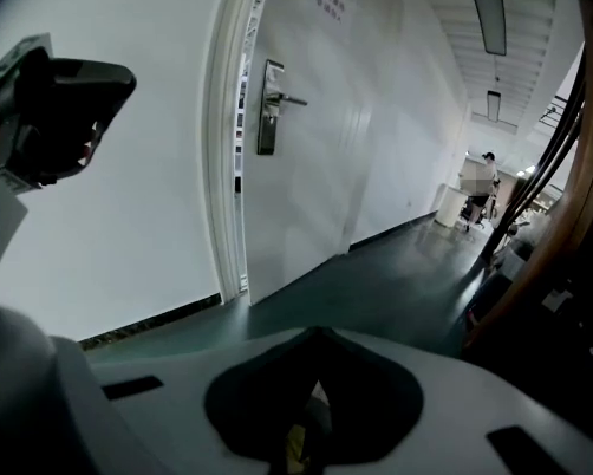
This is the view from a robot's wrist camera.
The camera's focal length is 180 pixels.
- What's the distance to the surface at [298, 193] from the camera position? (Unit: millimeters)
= 870
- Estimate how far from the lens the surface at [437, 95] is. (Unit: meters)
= 1.259
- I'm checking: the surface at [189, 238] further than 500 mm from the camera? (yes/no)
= Yes
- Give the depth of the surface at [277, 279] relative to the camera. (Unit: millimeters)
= 1067
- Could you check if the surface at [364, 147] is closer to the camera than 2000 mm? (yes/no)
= Yes
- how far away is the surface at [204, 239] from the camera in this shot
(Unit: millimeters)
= 804
